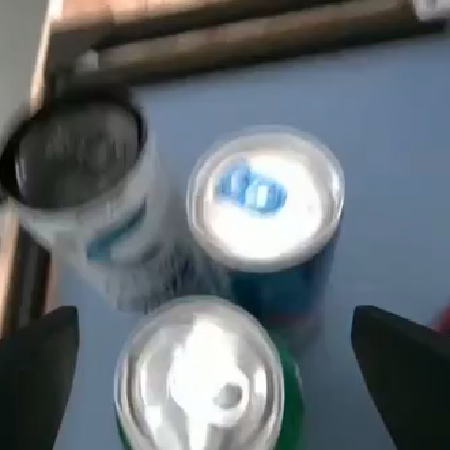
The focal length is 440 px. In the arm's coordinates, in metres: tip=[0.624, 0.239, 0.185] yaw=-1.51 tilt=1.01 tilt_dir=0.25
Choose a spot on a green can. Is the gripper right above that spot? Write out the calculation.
Green can: at (204, 388)
Where the gripper would land: (238, 368)
Error right in the picture ≈ -0.010 m
Error up in the picture ≈ -0.005 m
Picture right, in the arm's axes = (cos(yaw), sin(yaw)) = (cos(-1.51), sin(-1.51)) = (0.061, -0.998)
Picture up, in the arm's axes = (-sin(yaw), cos(yaw)) = (0.998, 0.061)
Move = error right * picture right + error up * picture up = -0.010 * (0.061, -0.998) + (-0.005) * (0.998, 0.061) = (-0.006, 0.010) m
Target = tip + move = (0.624, 0.239) + (-0.006, 0.010) = (0.618, 0.249) m
Distance to move = sqrt((-0.006)^2 + 0.010^2) = 0.012 m
Lined up (within 0.02 m)? 0.012 < 0.02, so yes
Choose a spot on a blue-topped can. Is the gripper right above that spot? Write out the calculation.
Blue-topped can: at (265, 204)
Where the gripper would land: (238, 368)
Error right in the picture ≈ 0.016 m
Error up in the picture ≈ 0.046 m
Picture right, in the arm's axes = (cos(yaw), sin(yaw)) = (cos(-1.51), sin(-1.51)) = (0.061, -0.998)
Picture up, in the arm's axes = (-sin(yaw), cos(yaw)) = (0.998, 0.061)
Move = error right * picture right + error up * picture up = 0.016 * (0.061, -0.998) + 0.046 * (0.998, 0.061) = (0.047, -0.013) m
Target = tip + move = (0.624, 0.239) + (0.047, -0.013) = (0.671, 0.226) m
Distance to move = sqrt(0.047^2 + (-0.013)^2) = 0.049 m
Lined up (within 0.02 m)? 0.049 >= 0.02, so no
